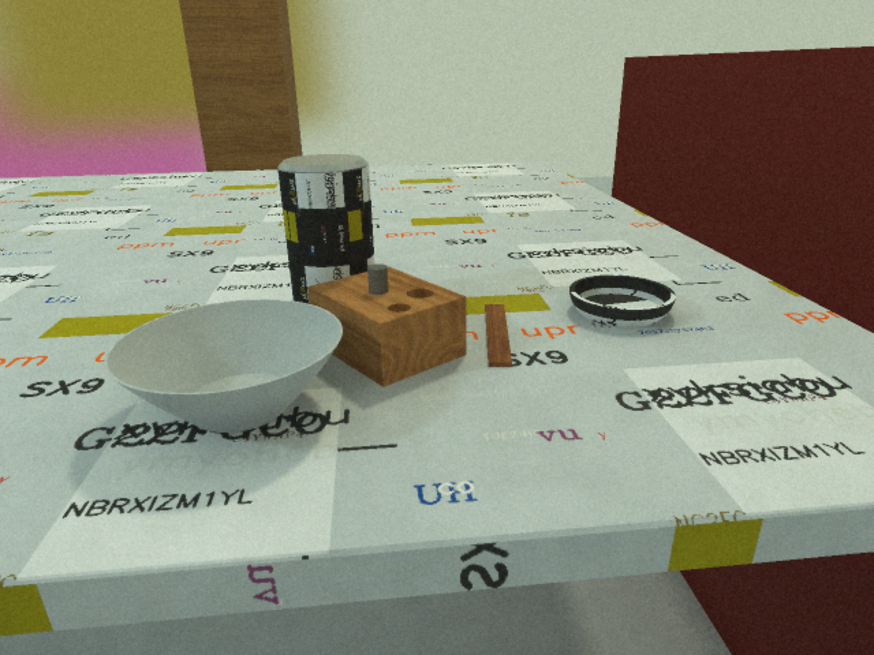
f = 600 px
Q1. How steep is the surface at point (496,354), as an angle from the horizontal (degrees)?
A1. 1°

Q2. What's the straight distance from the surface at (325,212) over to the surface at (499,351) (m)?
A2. 0.16 m

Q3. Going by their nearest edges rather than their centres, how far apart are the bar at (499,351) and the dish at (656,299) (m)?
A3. 0.05 m

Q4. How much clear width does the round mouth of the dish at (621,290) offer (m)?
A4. 0.07 m

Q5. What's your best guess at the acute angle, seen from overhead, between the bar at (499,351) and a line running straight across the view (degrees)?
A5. 87°

